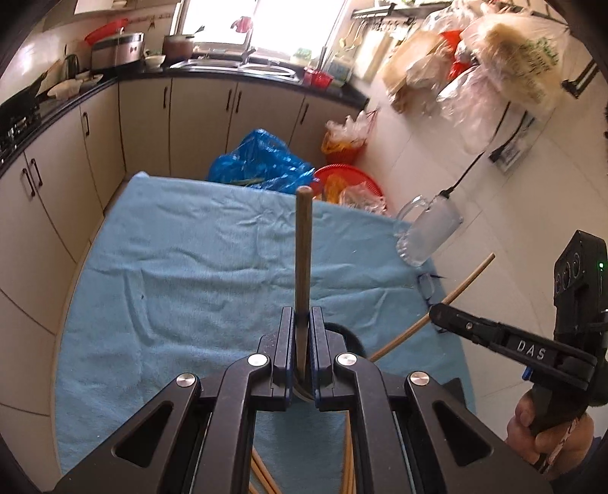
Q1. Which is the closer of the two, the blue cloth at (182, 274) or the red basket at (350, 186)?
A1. the blue cloth

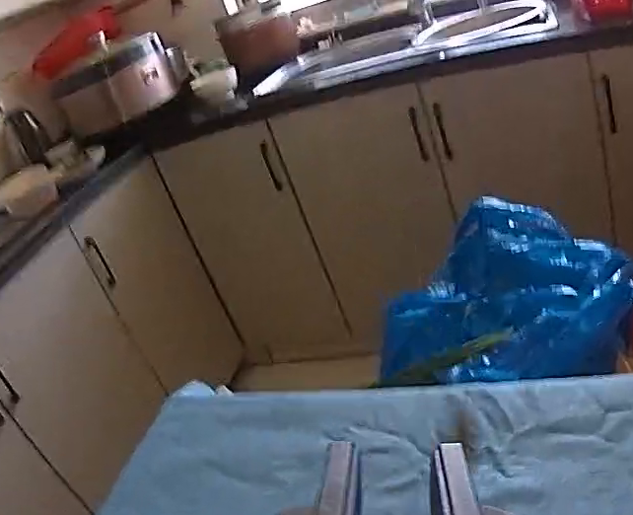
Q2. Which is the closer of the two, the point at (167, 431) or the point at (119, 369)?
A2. the point at (167, 431)

